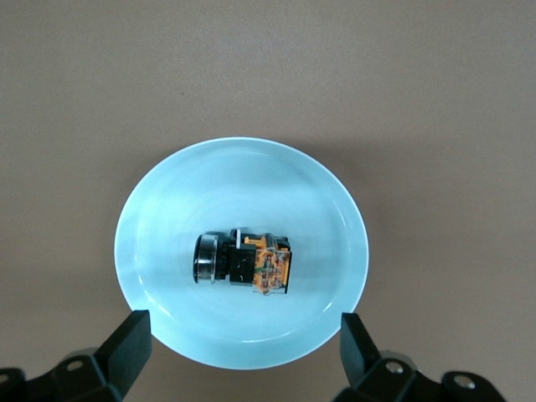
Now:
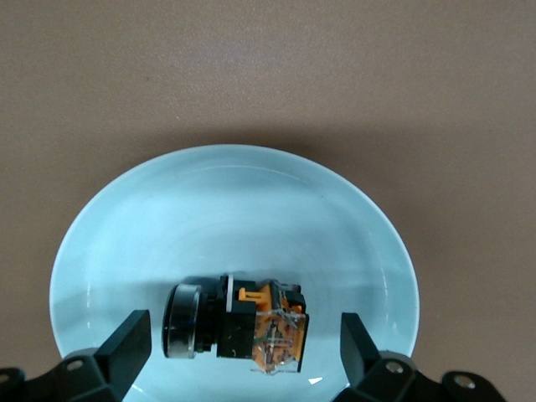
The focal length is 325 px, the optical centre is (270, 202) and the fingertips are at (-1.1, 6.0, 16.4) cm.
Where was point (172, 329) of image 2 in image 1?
[200, 263]
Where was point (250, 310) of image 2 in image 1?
[252, 248]
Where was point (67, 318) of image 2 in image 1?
[125, 258]
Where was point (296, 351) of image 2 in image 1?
[283, 278]
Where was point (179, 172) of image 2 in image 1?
[203, 156]
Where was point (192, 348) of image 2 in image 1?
[213, 276]
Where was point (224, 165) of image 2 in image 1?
[235, 152]
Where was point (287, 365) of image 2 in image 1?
[278, 289]
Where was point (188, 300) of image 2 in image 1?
[210, 244]
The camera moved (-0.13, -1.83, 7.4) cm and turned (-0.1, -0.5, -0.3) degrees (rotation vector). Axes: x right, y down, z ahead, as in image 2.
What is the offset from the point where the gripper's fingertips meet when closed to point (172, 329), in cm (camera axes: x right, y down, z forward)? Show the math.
Match in image 1: (200, 263)
Lens distortion: small
Without the rotation = (200, 263) rotated by (0.1, 0.5, 0.3) degrees = (203, 262)
Shift in y = 262 - 329 = -67 px
Pixels from centre = 262 - 202 = 60 px
Depth = (focal length · move down - pixels from centre · move ahead) / shift = (325 · (-1.83) - 60 · 7.4) / (-67) = (-594.75 - 444) / (-67) = -1038.75 / (-67) = 15.5 cm
Right of the camera = (x - centre x) · depth / focal length = (172 - 270) · 15.5 / 325 = -4.7 cm
Down from the camera = (y - centre y) · depth / focal length = (329 - 202) · 15.5 / 325 = 6.1 cm
Offset = (right, down, depth) - fingertips = (-4.7, 6.1, 15.5) - (-1.1, 6.0, 16.4) = (-3.6, 0.1, -0.9) cm
Between the fingers? maybe
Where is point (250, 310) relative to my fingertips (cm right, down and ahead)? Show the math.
Match in image 1: (252, 248)
Lens distortion: small
Without the rotation = (252, 248) rotated by (0.1, 0.5, 0.3) degrees = (255, 247)
Shift in y = 247 - 310 = -63 px
Pixels from centre = 247 - 202 = 45 px
Depth = (focal length · move down - pixels from centre · move ahead) / shift = (325 · (-1.83) - 45 · 7.4) / (-63) = (-594.75 - 333) / (-63) = -927.75 / (-63) = 14.7 cm
Right of the camera = (x - centre x) · depth / focal length = (250 - 270) · 14.7 / 325 = -0.9 cm
Down from the camera = (y - centre y) · depth / focal length = (310 - 202) · 14.7 / 325 = 4.9 cm
Offset = (right, down, depth) - fingertips = (-0.9, 4.9, 14.7) - (-1.1, 6.0, 16.4) = (0.2, -1.1, -1.7) cm
Between the fingers? maybe
